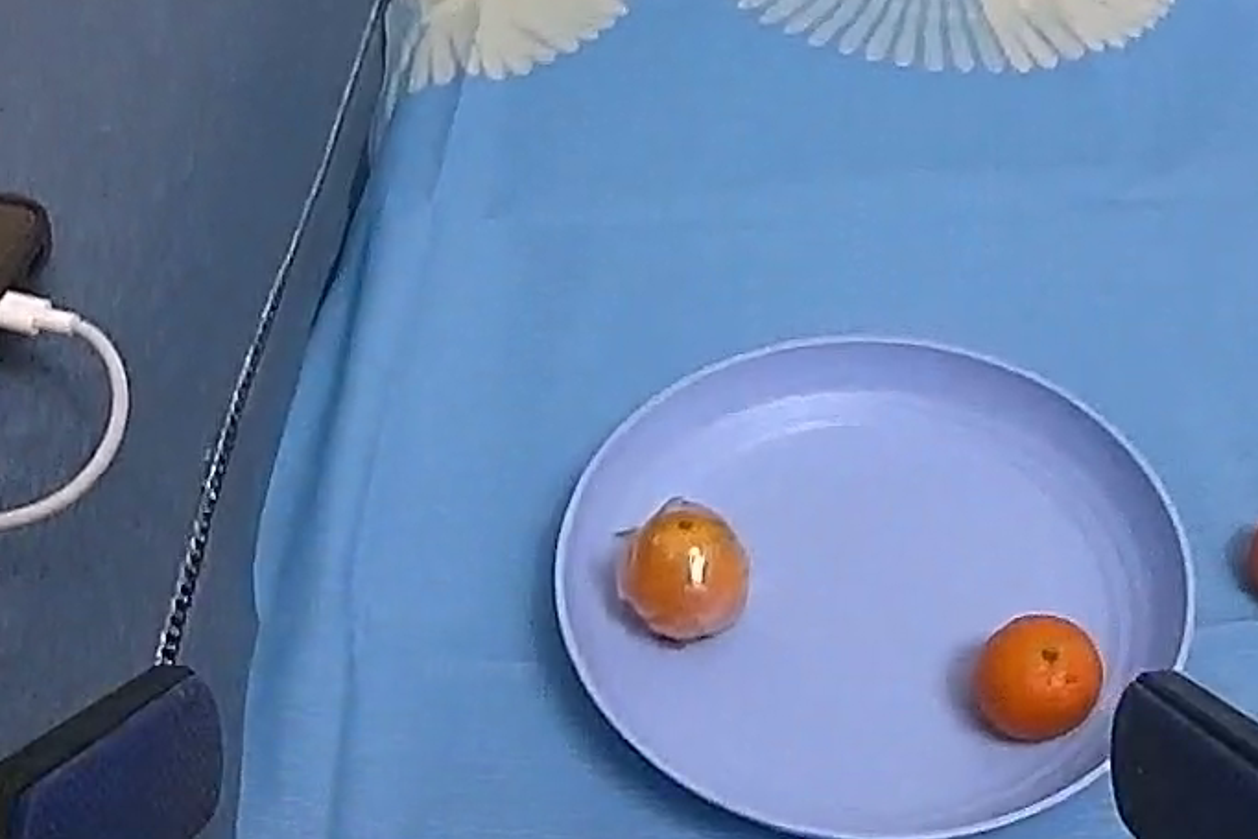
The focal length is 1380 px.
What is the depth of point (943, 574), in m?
0.437
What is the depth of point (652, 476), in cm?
46.3
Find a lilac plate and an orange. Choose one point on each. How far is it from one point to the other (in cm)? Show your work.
Lilac plate: at (915, 495), depth ≈ 46.0 cm
Orange: at (1039, 677), depth ≈ 37.9 cm
Difference in the image plane ≈ 5.1 cm
Depth difference = 46.0 − 37.9 = 8.1 cm
Total distance = √(difference in the image plane² + depth difference²) = √(5.1² + 8.1²) = 9.6 cm
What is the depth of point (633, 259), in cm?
56.9
